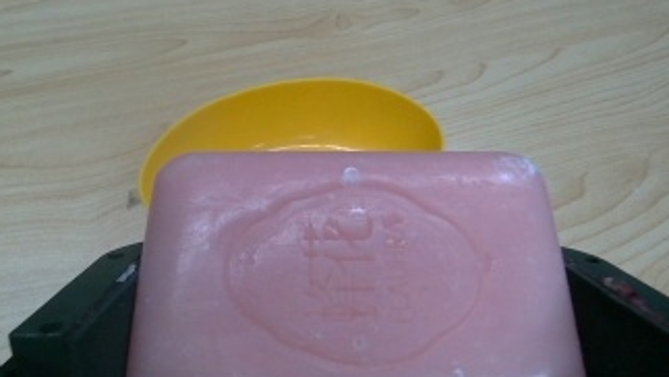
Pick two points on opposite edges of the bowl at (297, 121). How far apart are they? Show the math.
Physical size ≈ 11.9 cm
Opposite edges: (147, 156), (419, 104)
Size in pixels = √((419 - 147)² + (156 - 104)²) = 277 px
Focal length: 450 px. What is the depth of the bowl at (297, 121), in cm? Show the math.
Depth = focal length × physical size / size in pixels = 450 × 11.9 / 277 = 19.3 cm
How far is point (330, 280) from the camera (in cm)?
7.7
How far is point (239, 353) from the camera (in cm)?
7.3
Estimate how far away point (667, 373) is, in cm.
6.3
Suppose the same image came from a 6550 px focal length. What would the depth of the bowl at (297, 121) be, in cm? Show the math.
Depth = focal length × physical size / size in pixels = 6550 × 11.9 / 277 = 281.4 cm
